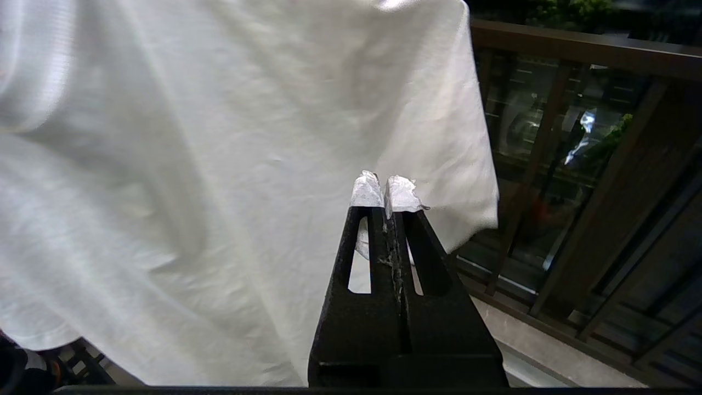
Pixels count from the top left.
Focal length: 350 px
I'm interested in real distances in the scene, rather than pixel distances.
point column 55, row 371 ↔ point column 30, row 365 distance:
3.8 centimeters.
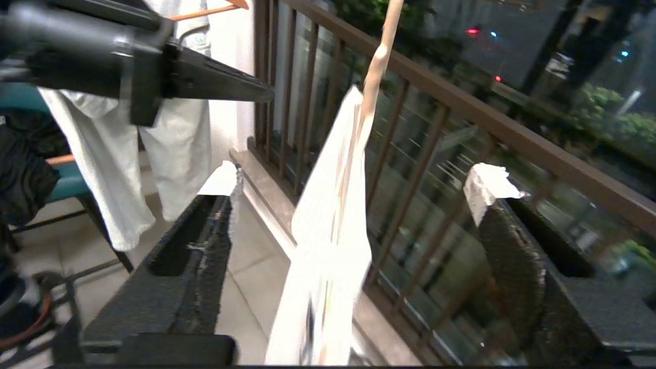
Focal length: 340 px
point column 62, row 249 ↔ point column 386, row 312 distance:
141.1 centimeters.
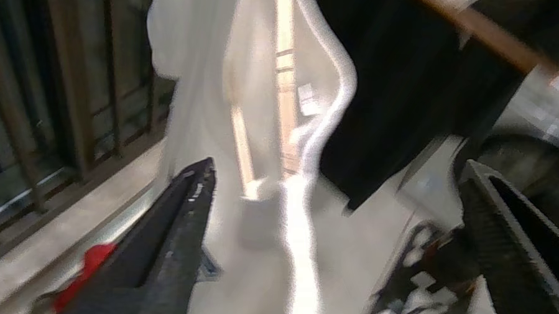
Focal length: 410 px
point column 72, row 147 ↔ point column 29, row 278 distance:
31.5 centimeters.
